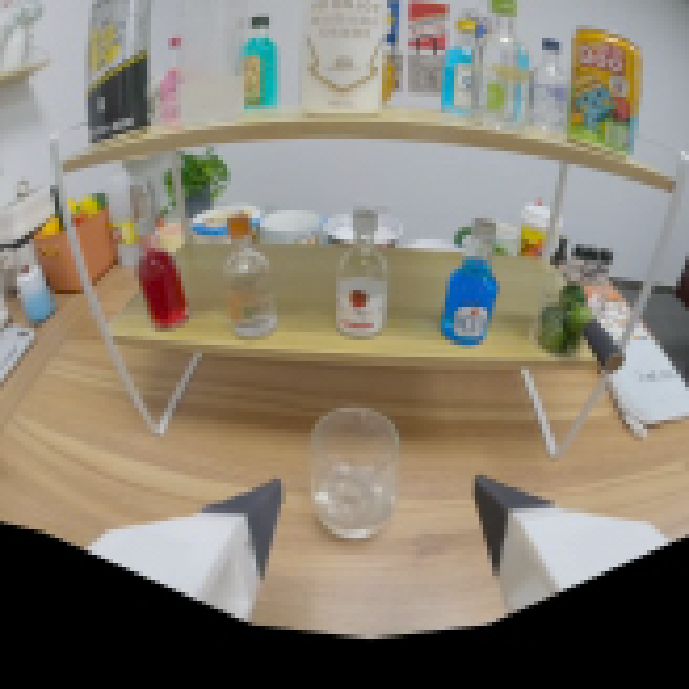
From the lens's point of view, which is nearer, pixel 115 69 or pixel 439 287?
pixel 115 69

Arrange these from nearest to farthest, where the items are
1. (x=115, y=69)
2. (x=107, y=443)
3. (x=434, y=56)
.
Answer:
(x=115, y=69) → (x=107, y=443) → (x=434, y=56)

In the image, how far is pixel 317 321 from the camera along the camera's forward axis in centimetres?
31.6

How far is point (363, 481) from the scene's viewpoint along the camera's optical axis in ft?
0.748

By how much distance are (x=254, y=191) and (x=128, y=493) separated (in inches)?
77.97

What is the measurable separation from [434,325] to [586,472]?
0.885ft

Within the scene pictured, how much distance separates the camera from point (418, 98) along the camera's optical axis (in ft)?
5.181

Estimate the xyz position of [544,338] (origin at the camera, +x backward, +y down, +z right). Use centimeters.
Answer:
(-27.4, -0.2, 16.5)

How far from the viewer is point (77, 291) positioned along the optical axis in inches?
26.16

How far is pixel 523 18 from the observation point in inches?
45.89

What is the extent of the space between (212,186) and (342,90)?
1379mm

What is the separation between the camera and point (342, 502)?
245 millimetres

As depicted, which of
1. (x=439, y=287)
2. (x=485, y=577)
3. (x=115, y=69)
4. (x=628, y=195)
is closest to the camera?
(x=115, y=69)

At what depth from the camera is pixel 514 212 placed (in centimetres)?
192.2

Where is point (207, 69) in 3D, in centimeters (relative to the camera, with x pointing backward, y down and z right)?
(-17.2, -17.1, -9.2)

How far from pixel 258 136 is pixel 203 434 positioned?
0.341 metres

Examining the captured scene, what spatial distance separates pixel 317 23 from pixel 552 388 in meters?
0.503

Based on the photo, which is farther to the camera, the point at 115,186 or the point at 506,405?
the point at 115,186

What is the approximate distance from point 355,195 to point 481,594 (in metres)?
2.016

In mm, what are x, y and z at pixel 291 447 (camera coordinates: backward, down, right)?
(-400, 117, -60)

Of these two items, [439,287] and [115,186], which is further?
[115,186]

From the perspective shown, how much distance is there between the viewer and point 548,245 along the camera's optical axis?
400 mm

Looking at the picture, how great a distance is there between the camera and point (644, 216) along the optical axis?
1778 mm
